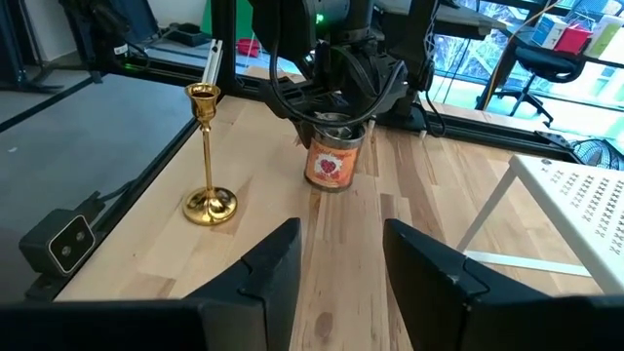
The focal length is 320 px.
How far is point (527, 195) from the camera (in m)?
0.539
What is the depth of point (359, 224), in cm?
42.5
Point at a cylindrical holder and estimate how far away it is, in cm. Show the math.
Location: (336, 141)
Opposite edges: (309, 148), (356, 161)
Size in pixels = √((356 − 309)² + (161 − 148)²) = 49 px
True size ≈ 6.8 cm
Distance from the camera = focal length × true size ÷ size in pixels = 320 × 6.8 ÷ 49 = 44.4 cm
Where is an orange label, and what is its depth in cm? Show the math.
Location: (330, 166)
Opposite edges: (307, 160), (353, 170)
Size in pixels = √((353 − 307)² + (170 − 160)²) = 47 px
True size ≈ 6.6 cm
Distance from the camera = focal length × true size ÷ size in pixels = 320 × 6.6 ÷ 47 = 44.9 cm
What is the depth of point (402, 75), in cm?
33.6
